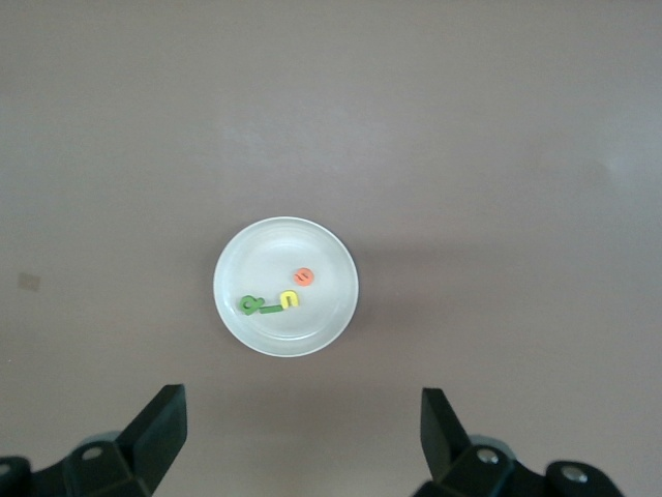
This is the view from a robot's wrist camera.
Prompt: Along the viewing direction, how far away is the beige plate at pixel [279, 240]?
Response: 0.56 meters

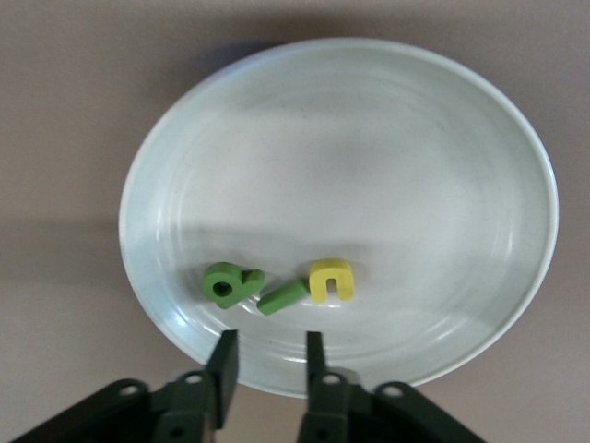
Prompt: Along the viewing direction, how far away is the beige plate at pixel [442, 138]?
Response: 0.15 meters

